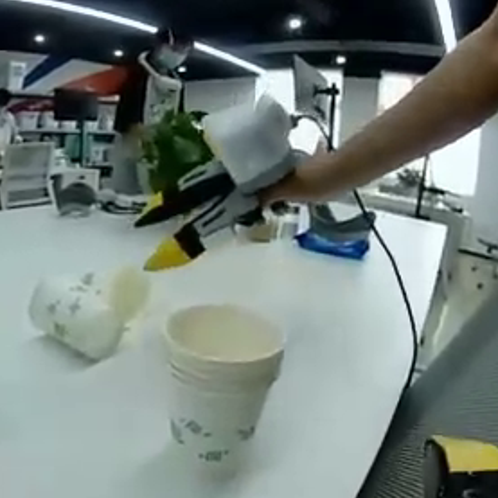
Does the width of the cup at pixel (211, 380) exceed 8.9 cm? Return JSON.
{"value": false}

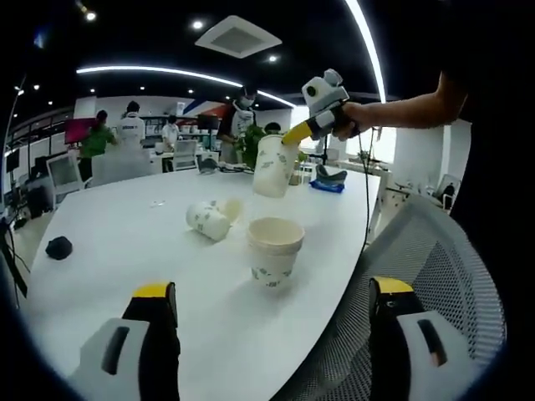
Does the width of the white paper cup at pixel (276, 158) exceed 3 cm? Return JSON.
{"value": true}

